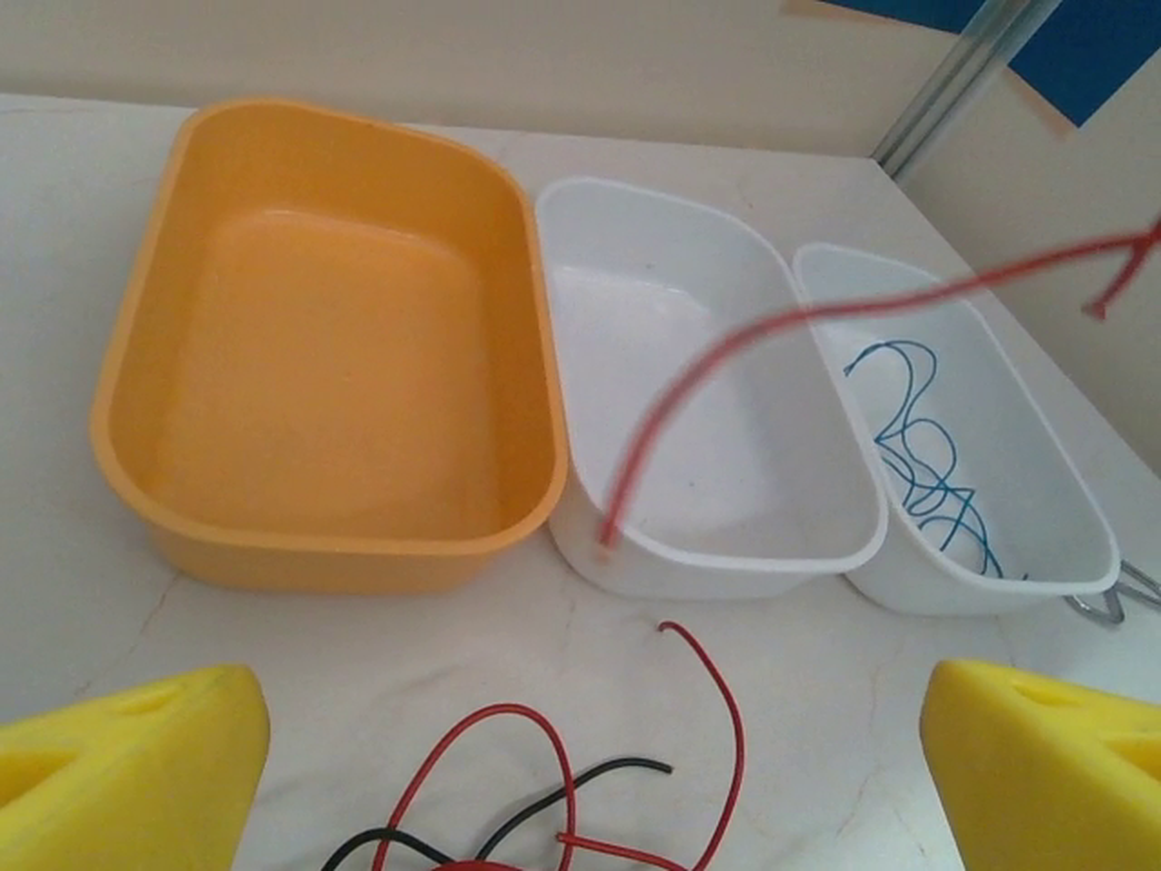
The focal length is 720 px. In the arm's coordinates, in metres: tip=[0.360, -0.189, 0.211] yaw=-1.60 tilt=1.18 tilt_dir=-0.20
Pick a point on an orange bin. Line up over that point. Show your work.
Orange bin: at (329, 416)
Going straight down, the gripper lands: below the image
Offset right in the image ~ -0.056 m
Offset up in the image ~ 0.183 m
Image right, in the arm's axes = (cos(yaw), sin(yaw)) = (cos(-1.60), sin(-1.60)) = (-0.029, -1.000)
Image up, in the arm's axes = (-sin(yaw), cos(yaw)) = (1.000, -0.029)
Move = offset right * image right + offset up * image up = -0.056 * (-0.029, -1.000) + 0.183 * (1.000, -0.029) = (0.185, 0.051) m
Goal = tip + move = (0.360, -0.189) + (0.185, 0.051) = (0.545, -0.138) m
Length of the move = sqrt(0.185**2 + 0.051**2) = 0.192 m
Already lined up (within 0.02 m)? 0.192 >= 0.02, so no
